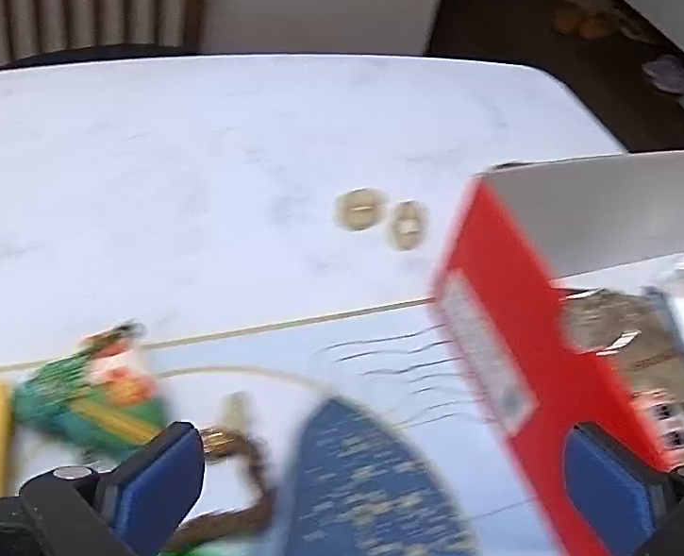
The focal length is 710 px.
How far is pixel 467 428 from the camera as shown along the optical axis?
40.1cm

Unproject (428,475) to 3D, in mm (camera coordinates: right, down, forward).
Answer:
(47, 109, 378)

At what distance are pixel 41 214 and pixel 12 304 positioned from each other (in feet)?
0.26

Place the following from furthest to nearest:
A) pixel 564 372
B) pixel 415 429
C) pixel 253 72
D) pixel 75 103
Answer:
pixel 253 72 → pixel 75 103 → pixel 415 429 → pixel 564 372

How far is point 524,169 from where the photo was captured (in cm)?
39.1

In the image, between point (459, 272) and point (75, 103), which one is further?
point (75, 103)

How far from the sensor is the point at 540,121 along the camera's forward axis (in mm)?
635

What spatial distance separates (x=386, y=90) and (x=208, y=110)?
0.17 metres

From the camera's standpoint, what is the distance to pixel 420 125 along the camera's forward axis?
596 mm

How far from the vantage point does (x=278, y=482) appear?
36.1 cm

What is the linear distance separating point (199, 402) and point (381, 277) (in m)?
0.15

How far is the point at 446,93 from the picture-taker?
637 mm

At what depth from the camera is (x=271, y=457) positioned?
1.217ft

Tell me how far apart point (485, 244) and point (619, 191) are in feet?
0.42

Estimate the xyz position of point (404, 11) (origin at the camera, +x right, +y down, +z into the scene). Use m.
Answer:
(0.130, -0.578, 1.455)

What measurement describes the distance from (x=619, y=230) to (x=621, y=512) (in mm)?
405

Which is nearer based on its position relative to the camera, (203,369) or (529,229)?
(203,369)

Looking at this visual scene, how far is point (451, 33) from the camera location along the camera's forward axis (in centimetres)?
234.4

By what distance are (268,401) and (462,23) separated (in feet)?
7.56

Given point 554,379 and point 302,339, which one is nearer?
point 554,379

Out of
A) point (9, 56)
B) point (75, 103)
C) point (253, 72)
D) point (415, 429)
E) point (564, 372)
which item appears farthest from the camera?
point (9, 56)

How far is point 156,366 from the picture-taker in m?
0.40

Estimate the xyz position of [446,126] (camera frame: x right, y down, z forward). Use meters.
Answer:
(0.091, -0.133, 0.603)
